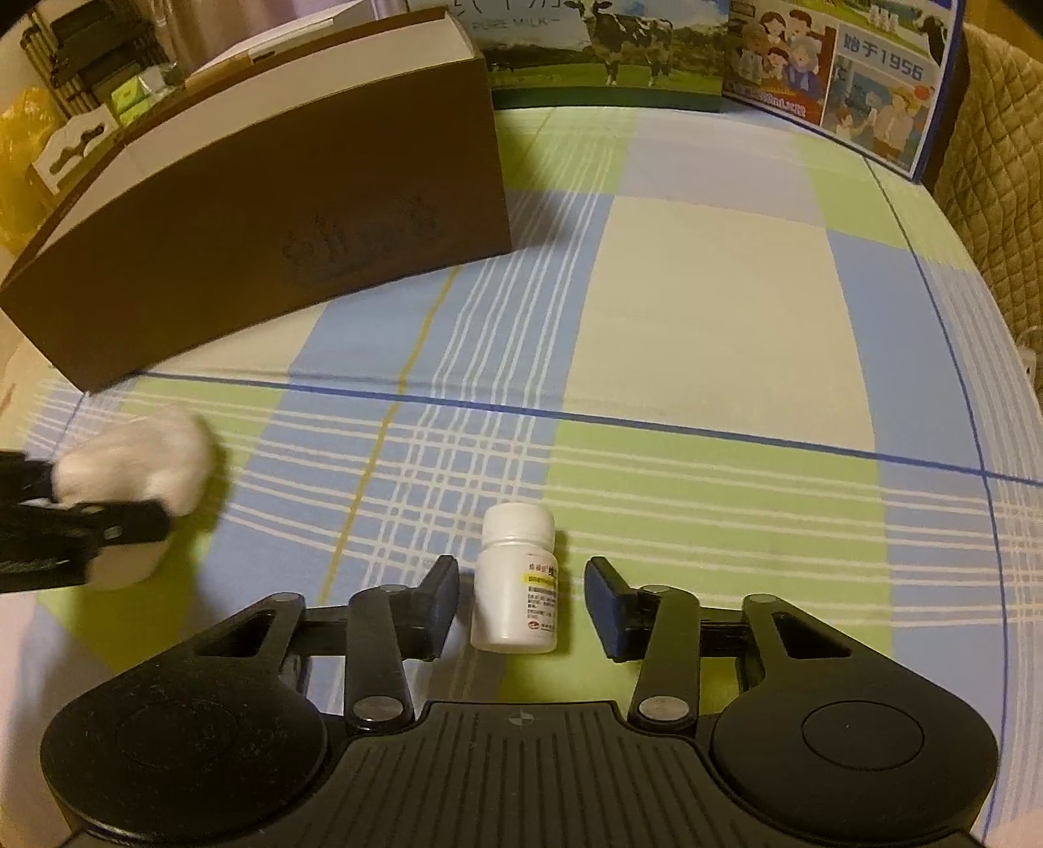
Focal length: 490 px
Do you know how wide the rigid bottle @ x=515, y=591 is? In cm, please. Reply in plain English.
The rigid bottle @ x=515, y=591 has a width of 2.4 cm.

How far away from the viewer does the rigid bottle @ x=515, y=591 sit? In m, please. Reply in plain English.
In camera coordinates, the rigid bottle @ x=515, y=591 has a depth of 0.130 m.

